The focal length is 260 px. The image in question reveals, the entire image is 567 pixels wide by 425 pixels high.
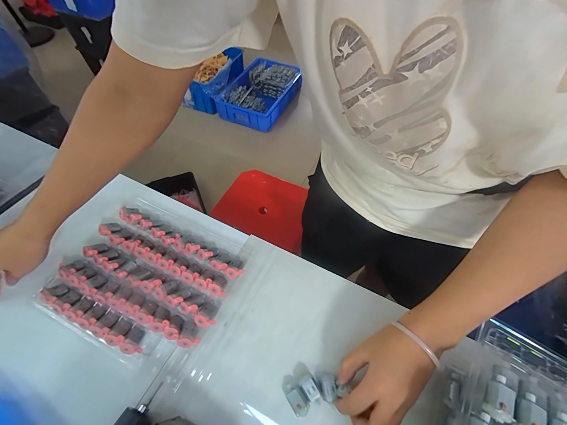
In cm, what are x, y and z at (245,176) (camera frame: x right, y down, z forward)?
(-13.4, -12.9, 92.7)

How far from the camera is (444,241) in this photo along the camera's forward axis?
362 mm

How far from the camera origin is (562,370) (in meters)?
0.24

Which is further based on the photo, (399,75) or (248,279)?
(248,279)

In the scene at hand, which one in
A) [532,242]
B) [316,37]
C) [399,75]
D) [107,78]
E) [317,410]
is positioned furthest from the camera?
[317,410]

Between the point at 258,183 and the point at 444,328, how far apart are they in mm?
725

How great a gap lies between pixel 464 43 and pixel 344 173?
244 millimetres

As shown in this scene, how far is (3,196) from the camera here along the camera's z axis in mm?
464

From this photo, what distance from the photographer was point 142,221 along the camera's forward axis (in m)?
0.42

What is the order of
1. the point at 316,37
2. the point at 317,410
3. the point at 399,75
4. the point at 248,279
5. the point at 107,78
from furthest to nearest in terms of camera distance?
the point at 248,279
the point at 317,410
the point at 107,78
the point at 316,37
the point at 399,75

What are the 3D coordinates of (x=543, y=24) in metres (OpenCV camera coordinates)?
(0.123, -0.089, 0.122)

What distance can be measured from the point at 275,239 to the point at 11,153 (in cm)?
63.2

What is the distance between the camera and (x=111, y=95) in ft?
0.84

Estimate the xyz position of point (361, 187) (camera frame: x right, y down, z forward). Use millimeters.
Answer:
(113, -36, 374)

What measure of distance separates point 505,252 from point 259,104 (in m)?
1.91

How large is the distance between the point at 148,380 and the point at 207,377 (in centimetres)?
7.1

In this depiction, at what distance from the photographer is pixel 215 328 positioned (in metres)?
0.36

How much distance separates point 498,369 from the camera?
24.1 cm

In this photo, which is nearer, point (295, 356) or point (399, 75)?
point (399, 75)

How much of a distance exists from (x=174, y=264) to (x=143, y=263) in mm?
70

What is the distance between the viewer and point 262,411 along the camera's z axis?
0.31 meters

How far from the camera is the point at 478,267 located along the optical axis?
0.26 m

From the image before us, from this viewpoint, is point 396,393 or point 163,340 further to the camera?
point 163,340
